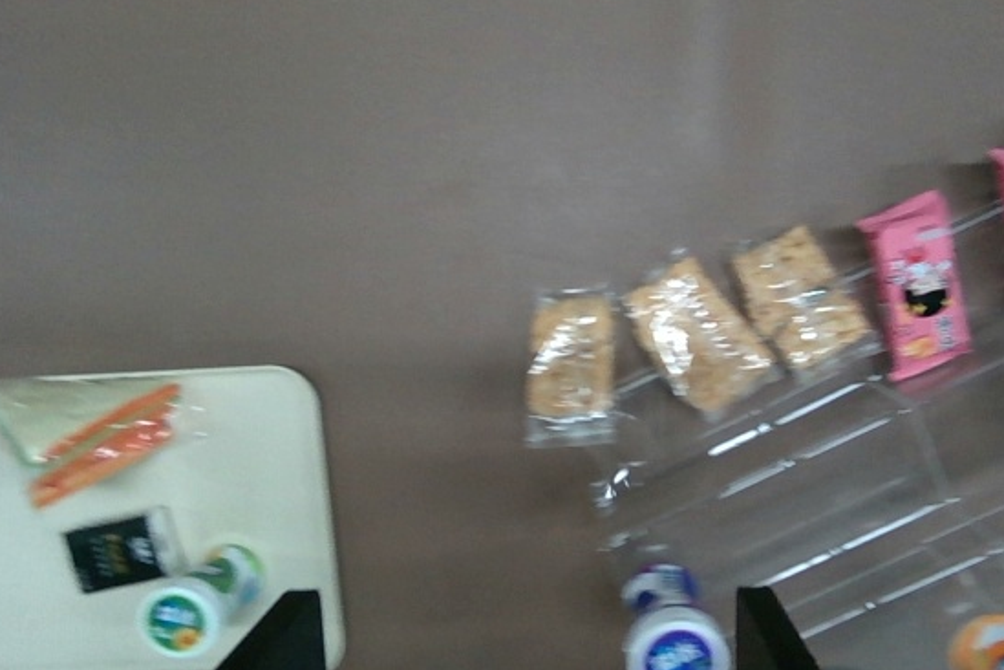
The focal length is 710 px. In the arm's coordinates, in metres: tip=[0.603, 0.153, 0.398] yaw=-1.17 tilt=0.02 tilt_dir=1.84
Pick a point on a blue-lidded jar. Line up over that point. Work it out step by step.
Blue-lidded jar: at (675, 654)
Going straight down, the gripper lands at: (581, 362)
Error right in the image ≈ 0.054 m
Error up in the image ≈ -0.153 m
Image right, in the arm's axes = (cos(yaw), sin(yaw)) = (cos(-1.17), sin(-1.17)) = (0.390, -0.921)
Image up, in the arm's axes = (-sin(yaw), cos(yaw)) = (0.921, 0.390)
Move = error right × image right + error up × image up = 0.054 × (0.390, -0.921) + (-0.153) × (0.921, 0.390) = (-0.120, -0.109) m
Target = tip + move = (0.603, 0.153) + (-0.120, -0.109) = (0.483, 0.044) m
Length of the move = √((-0.120)² + (-0.109)²) = 0.162 m
Lined up before moving (within 0.02 m)? 0.162 ≥ 0.02, so no
